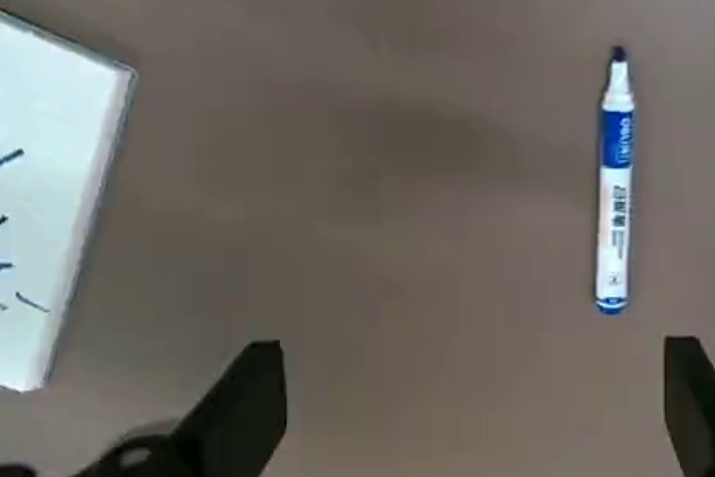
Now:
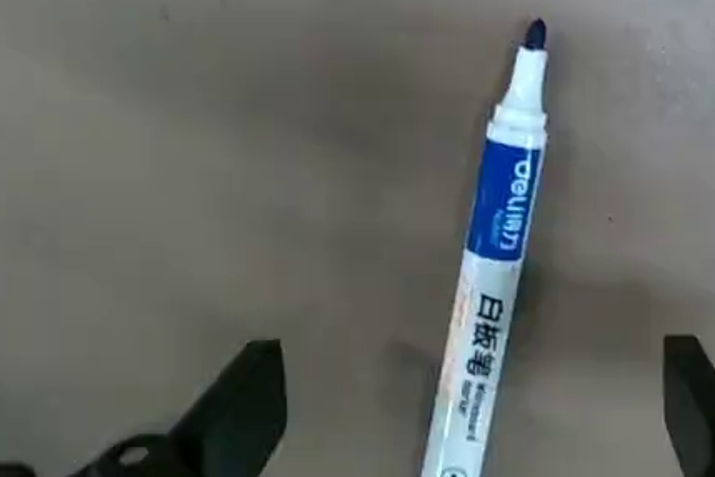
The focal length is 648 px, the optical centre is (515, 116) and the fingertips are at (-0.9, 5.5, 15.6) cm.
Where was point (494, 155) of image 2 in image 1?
[609, 117]
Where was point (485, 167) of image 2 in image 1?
[603, 124]
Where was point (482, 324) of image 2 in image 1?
[617, 201]
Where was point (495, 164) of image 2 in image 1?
[610, 121]
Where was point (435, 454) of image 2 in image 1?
[604, 266]
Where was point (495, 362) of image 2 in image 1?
[626, 220]
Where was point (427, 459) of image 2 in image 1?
[600, 269]
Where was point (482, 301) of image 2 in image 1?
[614, 189]
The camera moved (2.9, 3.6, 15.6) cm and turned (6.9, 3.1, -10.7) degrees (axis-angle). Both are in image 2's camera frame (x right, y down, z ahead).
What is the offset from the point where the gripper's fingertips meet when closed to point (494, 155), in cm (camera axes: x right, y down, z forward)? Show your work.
Same point in image 1: (609, 117)
Lens distortion: small
With the camera's turn undone = (609, 117) rotated by (-6.9, -3.1, 10.7) degrees = (565, 209)
Parallax in x = 565 − 494 = 71 px
Pixels from centre = 565 − 515 = 50 px
Depth = (focal length × move right − pixels from centre × move ahead) ÷ parallax = (648 × 2.9 − 50 × 15.6) ÷ 71 = (1879.2 − 780) ÷ 71 = 1099.2 ÷ 71 = 15.5 cm
Right of the camera = (x − centre x) × depth ÷ focal length = (494 − 515) × 15.5 ÷ 648 = -0.5 cm
Down from the camera = (y − centre y) × depth ÷ focal length = (155 − 116) × 15.5 ÷ 648 = 0.9 cm
From the fingertips = (right, down, depth) − fingertips = (-0.5, 0.9, 15.5) − (-0.9, 5.5, 15.6) = (0.4, -4.6, -0.1) cm
Between the fingers? no
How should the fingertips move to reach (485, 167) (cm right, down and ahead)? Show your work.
Same point in image 1: (603, 124)
Lens distortion: small
With the camera's turn undone = (603, 124) rotated by (-6.9, -3.1, 10.7) degrees = (558, 215)
Parallax in x = 558 − 485 = 73 px
Pixels from centre = 558 − 515 = 43 px
Depth = (focal length × move right − pixels from centre × move ahead) ÷ parallax = (648 × 2.9 − 43 × 15.6) ÷ 73 = (1879.2 − 670.8) ÷ 73 = 1208.4 ÷ 73 = 16.6 cm
Right of the camera = (x − centre x) × depth ÷ focal length = (485 − 515) × 16.6 ÷ 648 = -0.8 cm
Down from the camera = (y − centre y) × depth ÷ focal length = (167 − 116) × 16.6 ÷ 648 = 1.3 cm
From the fingertips = (right, down, depth) − fingertips = (-0.8, 1.3, 16.6) − (-0.9, 5.5, 15.6) = (0.1, -4.2, 1.0) cm
Between the fingers? no
